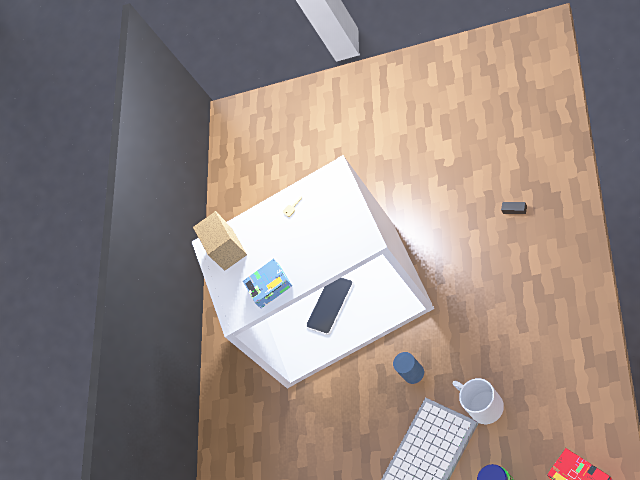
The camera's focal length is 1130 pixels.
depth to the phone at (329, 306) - 2.59 metres
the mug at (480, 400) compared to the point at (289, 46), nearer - The mug at (480, 400)
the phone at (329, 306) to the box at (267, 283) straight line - 0.33 metres
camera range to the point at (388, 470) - 2.37 metres
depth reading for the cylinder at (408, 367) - 2.40 metres
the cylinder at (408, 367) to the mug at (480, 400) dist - 0.17 metres
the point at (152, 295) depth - 2.54 metres
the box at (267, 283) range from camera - 2.30 metres
